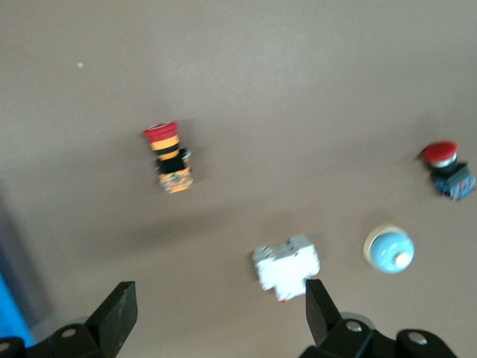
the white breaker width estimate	0.082 metres
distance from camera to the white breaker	0.370 metres
